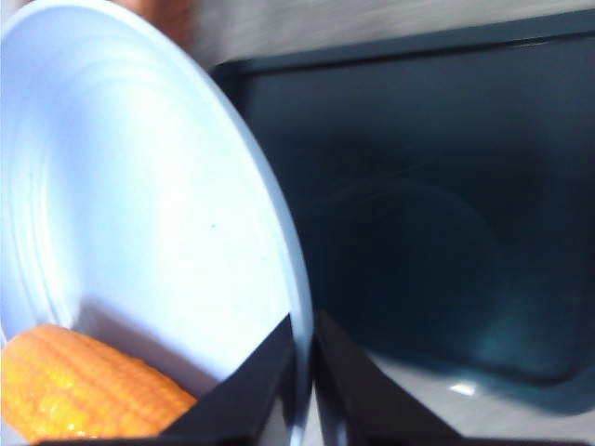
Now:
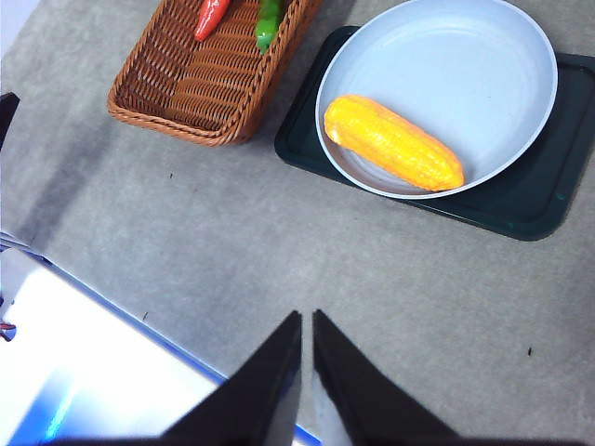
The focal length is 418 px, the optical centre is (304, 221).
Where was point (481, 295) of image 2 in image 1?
out of view
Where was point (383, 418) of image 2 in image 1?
on the gripper
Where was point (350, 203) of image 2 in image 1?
hidden
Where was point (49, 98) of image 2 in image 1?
out of view
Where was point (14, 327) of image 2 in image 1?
out of view
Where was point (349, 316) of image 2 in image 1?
out of view
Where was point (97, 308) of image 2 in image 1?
out of view
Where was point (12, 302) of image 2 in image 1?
out of view
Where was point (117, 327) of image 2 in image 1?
out of view
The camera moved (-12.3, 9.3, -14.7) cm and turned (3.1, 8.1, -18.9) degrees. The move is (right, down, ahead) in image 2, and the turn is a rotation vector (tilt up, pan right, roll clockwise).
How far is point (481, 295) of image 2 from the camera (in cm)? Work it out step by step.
In image 1: out of view, so can't triangulate
Estimated depth ≈ 31.6 cm
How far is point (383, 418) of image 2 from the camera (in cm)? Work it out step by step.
In image 1: it moves with the camera, so can't triangulate
Estimated depth ≈ 6.8 cm
